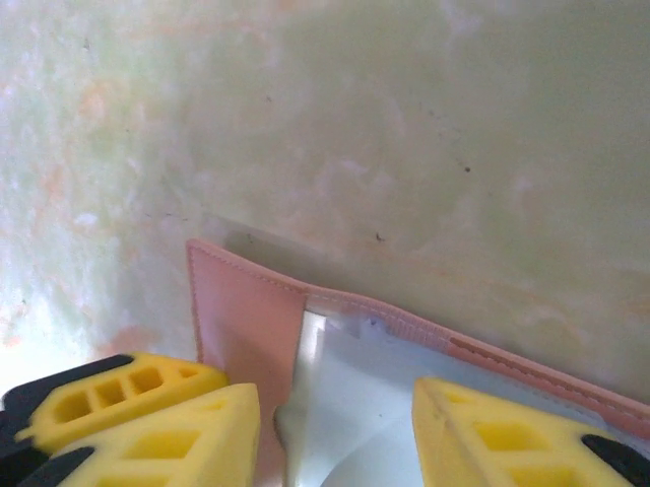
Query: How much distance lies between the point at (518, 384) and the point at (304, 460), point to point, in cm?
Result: My estimate is 8 centimeters.
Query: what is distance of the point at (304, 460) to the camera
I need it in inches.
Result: The depth is 6 inches.
